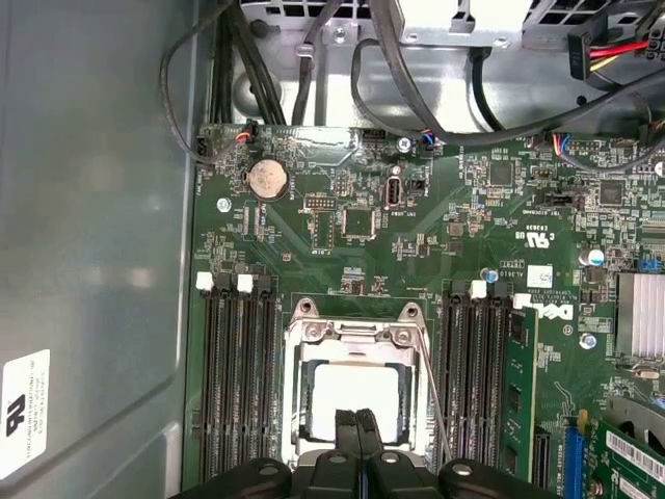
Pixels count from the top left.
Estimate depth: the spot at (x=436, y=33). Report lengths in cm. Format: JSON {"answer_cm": 14.2}
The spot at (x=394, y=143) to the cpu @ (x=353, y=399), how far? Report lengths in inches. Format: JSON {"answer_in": 5.3}
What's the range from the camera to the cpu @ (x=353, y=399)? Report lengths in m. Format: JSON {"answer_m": 0.208}
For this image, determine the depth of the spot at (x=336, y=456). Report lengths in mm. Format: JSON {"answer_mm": 111}
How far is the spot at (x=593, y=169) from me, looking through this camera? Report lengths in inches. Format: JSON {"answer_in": 8.0}
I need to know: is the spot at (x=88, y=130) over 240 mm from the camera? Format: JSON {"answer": false}
